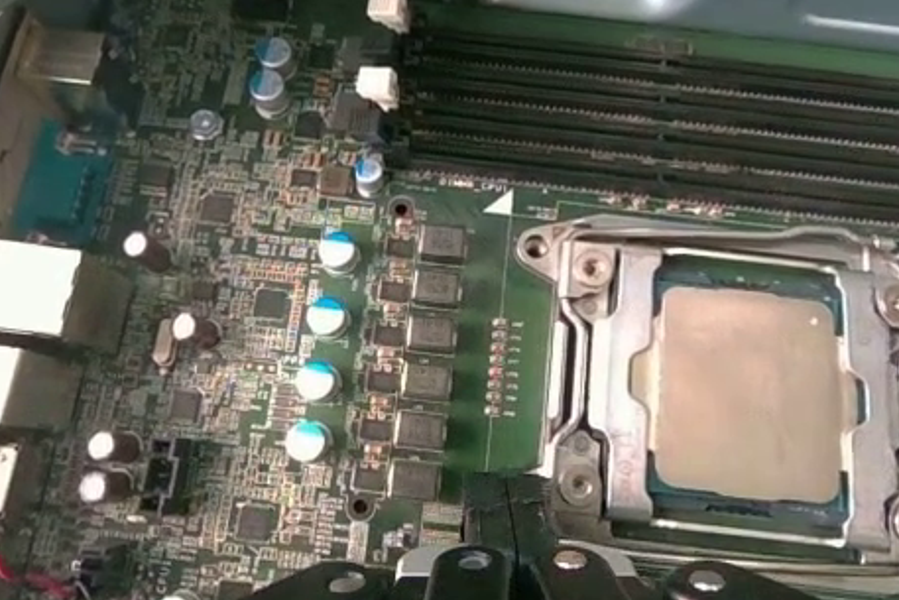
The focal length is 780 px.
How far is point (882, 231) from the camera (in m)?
0.184
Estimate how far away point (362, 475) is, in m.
0.165
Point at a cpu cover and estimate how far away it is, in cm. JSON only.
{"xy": [614, 388], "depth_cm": 16.6}
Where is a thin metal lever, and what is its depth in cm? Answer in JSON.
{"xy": [817, 569], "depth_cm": 16.0}
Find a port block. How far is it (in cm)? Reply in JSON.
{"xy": [8, 290], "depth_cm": 14.6}
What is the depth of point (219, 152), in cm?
18.7
